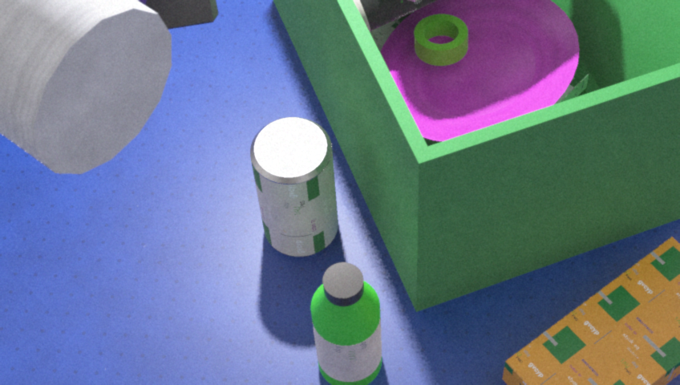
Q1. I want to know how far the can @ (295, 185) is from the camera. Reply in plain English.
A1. Close to 95.9 cm.

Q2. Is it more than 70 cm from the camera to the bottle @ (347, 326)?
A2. yes

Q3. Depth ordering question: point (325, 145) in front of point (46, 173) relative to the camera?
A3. yes

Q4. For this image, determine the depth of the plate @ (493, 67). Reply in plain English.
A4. 109.1 cm, roughly.

